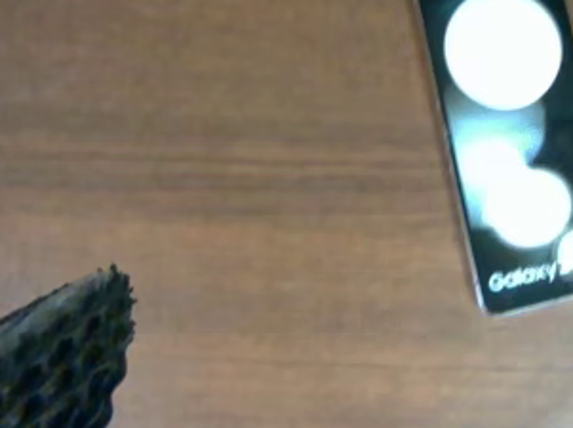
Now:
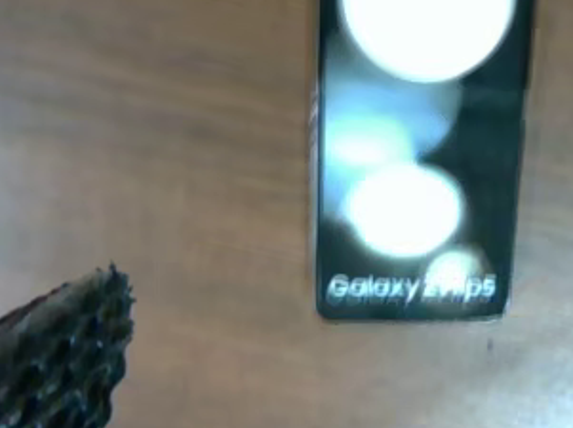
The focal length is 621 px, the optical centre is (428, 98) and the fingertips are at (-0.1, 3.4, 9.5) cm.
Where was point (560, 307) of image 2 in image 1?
out of view
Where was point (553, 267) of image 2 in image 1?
out of view
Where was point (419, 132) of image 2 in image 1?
[524, 143]
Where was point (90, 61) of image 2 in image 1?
[257, 149]
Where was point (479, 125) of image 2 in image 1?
[563, 129]
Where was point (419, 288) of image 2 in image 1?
[556, 268]
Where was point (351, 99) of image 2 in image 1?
[470, 131]
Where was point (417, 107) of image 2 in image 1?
[518, 126]
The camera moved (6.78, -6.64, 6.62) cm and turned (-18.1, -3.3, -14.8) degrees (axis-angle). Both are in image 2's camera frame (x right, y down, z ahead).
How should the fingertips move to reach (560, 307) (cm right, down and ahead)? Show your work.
Match in image 1: out of view, so can't triangulate
Depth by eye ≈ 23.5 cm
Right of the camera = (x - centre x) × depth / focal length = (560 - 428) × 23.5 / 621 = 5.0 cm
Down from the camera = (y - centre y) × depth / focal length = (307 - 98) × 23.5 / 621 = 7.9 cm
Offset = (right, down, depth) - fingertips = (5.0, 7.9, 23.5) - (-0.1, 3.4, 9.5) = (5.1, 4.5, 14.0) cm
Between the fingers? no
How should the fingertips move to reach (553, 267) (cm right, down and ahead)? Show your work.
Match in image 1: out of view, so can't triangulate
Depth by eye ≈ 23.2 cm
Right of the camera = (x - centre x) × depth / focal length = (553 - 428) × 23.2 / 621 = 4.7 cm
Down from the camera = (y - centre y) × depth / focal length = (267 - 98) × 23.2 / 621 = 6.3 cm
Offset = (right, down, depth) - fingertips = (4.7, 6.3, 23.2) - (-0.1, 3.4, 9.5) = (4.8, 2.9, 13.7) cm
Between the fingers? no
